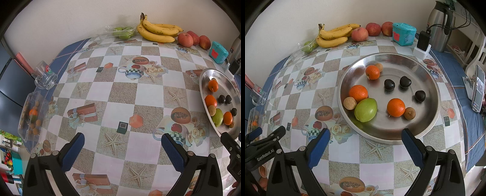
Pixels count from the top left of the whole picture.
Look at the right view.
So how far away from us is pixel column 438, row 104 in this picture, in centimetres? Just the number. 14.7
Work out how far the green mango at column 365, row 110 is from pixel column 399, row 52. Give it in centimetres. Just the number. 24.7
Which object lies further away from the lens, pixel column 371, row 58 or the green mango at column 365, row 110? pixel column 371, row 58
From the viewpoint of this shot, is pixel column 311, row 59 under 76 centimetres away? Yes.
